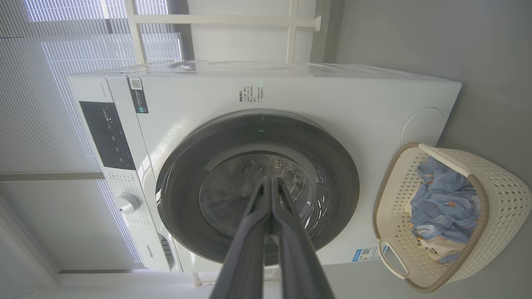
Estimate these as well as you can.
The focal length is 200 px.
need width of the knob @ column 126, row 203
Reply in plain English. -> 2.1 in
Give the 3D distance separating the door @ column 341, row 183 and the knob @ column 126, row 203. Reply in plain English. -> roughly 20.4 in
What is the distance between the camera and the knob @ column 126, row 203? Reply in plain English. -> Roughly 19.5 in from the viewpoint.
